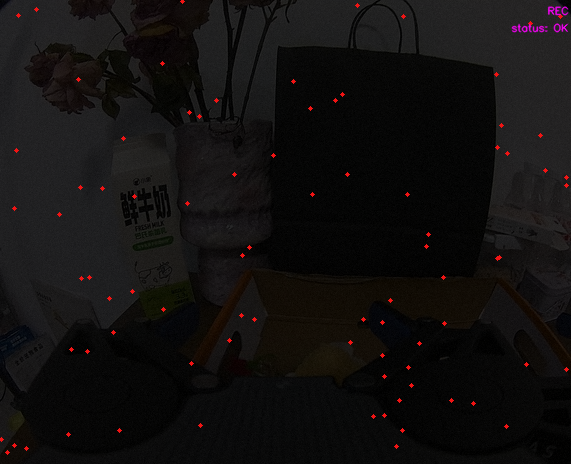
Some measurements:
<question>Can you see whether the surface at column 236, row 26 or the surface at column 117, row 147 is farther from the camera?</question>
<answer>surface at column 117, row 147</answer>
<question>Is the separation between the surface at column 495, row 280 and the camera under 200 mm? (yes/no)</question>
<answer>no</answer>
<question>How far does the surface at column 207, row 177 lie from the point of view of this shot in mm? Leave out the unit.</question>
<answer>281</answer>
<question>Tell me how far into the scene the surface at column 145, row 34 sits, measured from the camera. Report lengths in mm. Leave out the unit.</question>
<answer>155</answer>
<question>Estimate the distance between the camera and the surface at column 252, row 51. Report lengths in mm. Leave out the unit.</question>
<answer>332</answer>
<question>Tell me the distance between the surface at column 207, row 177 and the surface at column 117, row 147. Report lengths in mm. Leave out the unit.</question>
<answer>127</answer>
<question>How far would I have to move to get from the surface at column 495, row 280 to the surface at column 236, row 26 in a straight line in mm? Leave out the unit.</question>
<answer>435</answer>
